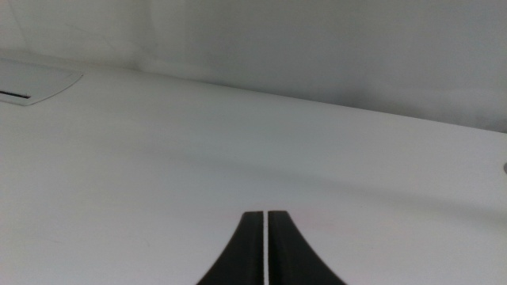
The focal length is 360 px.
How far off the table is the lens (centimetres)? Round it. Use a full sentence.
The camera is 26 cm above the table.
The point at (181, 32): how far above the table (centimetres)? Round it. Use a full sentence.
The point at (181, 32) is 8 cm above the table.
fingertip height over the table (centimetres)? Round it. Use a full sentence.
The fingertips are 17 cm off the table.
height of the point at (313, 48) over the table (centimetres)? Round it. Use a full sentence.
Relative to the table, the height of the point at (313, 48) is 8 cm.
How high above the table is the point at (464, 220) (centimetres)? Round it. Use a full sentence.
Measured up from the table, the point at (464, 220) is at 0 cm.
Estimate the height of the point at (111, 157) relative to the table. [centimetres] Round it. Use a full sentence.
The point at (111, 157) is 0 cm above the table.
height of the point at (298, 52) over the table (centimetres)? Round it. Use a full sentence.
Relative to the table, the height of the point at (298, 52) is 7 cm.
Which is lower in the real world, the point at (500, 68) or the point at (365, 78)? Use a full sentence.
Of the point at (500, 68) and the point at (365, 78), the point at (365, 78) is lower.
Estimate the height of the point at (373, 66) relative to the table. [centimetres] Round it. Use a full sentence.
Measured up from the table, the point at (373, 66) is at 7 cm.
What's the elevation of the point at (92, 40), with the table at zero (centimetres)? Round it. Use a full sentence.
Relative to the table, the height of the point at (92, 40) is 5 cm.
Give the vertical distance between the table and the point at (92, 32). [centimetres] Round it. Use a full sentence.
The point at (92, 32) is 6 cm above the table.
